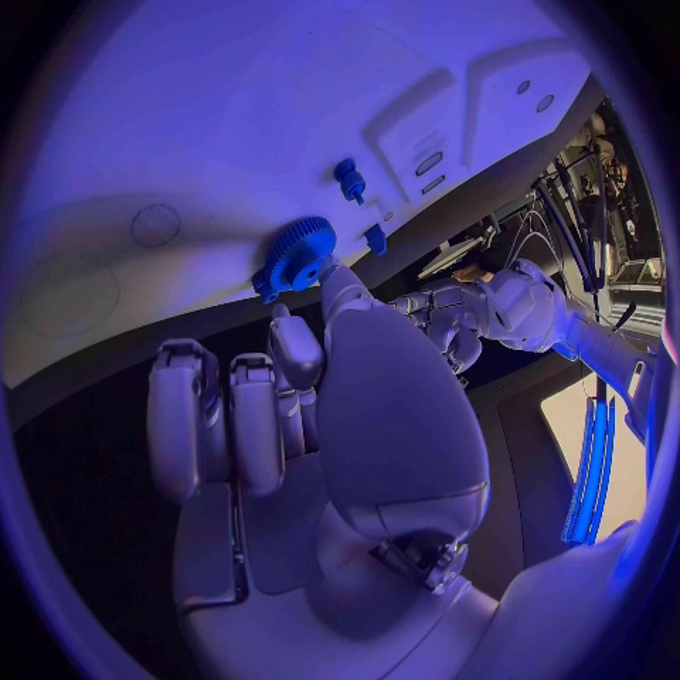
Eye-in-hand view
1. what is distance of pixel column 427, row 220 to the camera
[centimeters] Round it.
25 centimeters
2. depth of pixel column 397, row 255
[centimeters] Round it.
39 centimeters
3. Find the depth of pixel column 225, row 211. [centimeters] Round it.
8 centimeters
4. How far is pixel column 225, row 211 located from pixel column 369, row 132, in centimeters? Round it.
8 centimeters
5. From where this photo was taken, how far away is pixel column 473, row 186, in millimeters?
189 millimeters
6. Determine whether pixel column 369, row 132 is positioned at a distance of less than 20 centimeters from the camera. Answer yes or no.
yes
